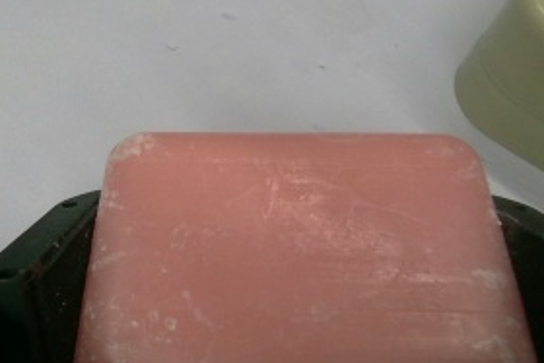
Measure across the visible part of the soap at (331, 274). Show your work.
Actual size ≈ 7.1 cm
Endpoints: (88, 274), (511, 274)
Size in pixels = 511 - 88 = 423 px
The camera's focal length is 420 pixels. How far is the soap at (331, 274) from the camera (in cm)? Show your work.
Depth = focal length · actual size / size in pixels = 420 · 7.1 / 423 = 7.0 cm
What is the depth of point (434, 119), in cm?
12.3
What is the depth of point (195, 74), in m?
0.130
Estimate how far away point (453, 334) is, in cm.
6.4
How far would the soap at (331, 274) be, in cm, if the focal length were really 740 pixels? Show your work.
Depth = focal length · actual size / size in pixels = 740 · 7.1 / 423 = 12.4 cm
